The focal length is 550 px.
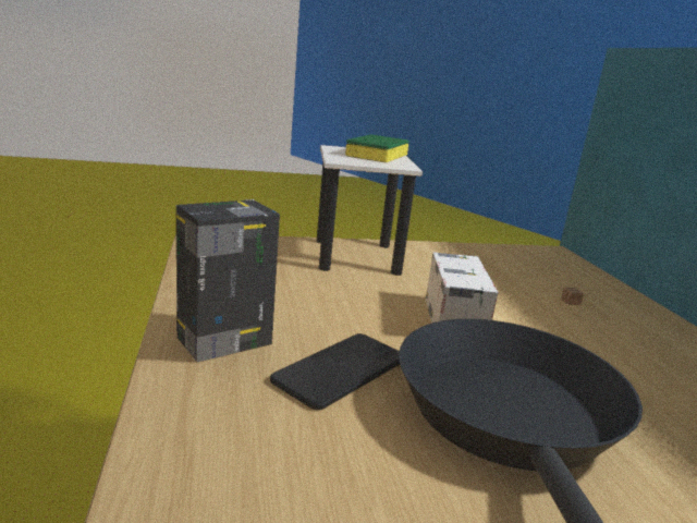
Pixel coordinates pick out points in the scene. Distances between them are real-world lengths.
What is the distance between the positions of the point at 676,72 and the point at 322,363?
29.60 inches

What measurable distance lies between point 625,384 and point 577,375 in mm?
61

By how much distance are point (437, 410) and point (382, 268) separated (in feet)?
1.519

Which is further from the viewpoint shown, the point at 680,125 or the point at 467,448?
the point at 680,125

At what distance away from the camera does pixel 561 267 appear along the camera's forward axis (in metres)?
1.046

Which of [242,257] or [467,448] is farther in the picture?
[242,257]

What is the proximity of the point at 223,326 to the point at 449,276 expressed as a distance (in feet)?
0.973

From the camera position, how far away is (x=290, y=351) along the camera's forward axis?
0.648 m

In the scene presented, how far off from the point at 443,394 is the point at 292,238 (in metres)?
0.543

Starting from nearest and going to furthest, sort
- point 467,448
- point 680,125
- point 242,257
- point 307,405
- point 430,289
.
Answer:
point 467,448 → point 307,405 → point 242,257 → point 430,289 → point 680,125

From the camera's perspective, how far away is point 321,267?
90.3cm

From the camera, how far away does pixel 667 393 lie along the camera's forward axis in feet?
2.108

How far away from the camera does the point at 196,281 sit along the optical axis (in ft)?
1.884

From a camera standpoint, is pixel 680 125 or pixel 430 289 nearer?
pixel 430 289

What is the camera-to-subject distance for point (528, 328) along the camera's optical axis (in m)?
0.669

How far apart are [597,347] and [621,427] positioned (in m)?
0.236

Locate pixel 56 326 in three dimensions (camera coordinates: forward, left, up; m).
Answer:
(2.021, 1.072, -0.238)

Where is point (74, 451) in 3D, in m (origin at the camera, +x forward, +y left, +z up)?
(1.427, 0.709, -0.492)

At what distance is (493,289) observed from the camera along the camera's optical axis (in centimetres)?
69.3

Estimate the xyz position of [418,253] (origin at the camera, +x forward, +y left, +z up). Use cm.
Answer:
(104.0, -13.3, 1.5)

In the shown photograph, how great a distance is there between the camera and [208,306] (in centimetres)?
58.9

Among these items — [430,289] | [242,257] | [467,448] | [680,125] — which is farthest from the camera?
[680,125]

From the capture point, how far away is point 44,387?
1670 millimetres
